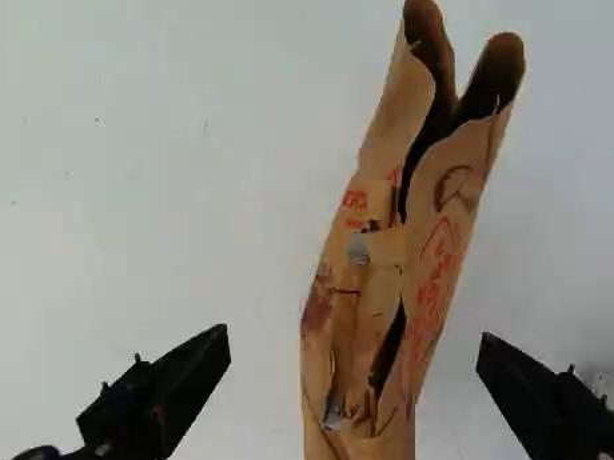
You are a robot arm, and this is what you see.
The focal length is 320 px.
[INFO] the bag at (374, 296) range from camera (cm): 18.2
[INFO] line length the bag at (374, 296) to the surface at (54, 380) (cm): 66.4
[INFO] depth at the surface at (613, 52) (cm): 43.6
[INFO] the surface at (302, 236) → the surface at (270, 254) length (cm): 6.0
